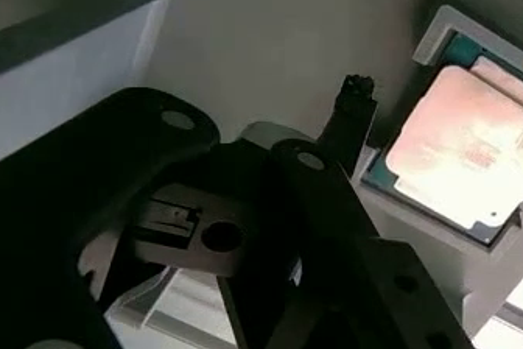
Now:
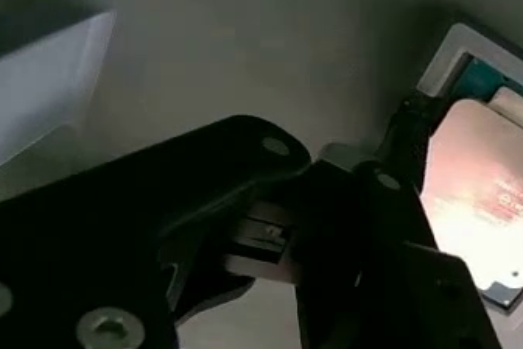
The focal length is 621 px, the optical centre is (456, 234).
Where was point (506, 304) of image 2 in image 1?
[487, 242]
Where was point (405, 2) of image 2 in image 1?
out of view
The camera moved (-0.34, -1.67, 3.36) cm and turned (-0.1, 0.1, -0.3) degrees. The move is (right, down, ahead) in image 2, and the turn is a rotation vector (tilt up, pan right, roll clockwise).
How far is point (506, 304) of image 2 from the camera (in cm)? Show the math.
Match in image 1: (487, 242)
Lens distortion: small
With the camera's turn undone = (487, 242) rotated by (0.1, -0.1, 0.3) degrees = (486, 241)
Shift in y = 241 - 304 = -63 px
Pixels from centre = 241 - 234 = 7 px
Depth = (focal length * move down - pixels from centre * move ahead) / shift = (621 * (-1.67) - 7 * 3.36) / (-63) = (-1037.07 - 23.52) / (-63) = -1060.59 / (-63) = 16.8 cm
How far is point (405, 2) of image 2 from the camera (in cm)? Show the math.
Match in image 1: out of view, so can't triangulate
Depth ~ 13.9 cm
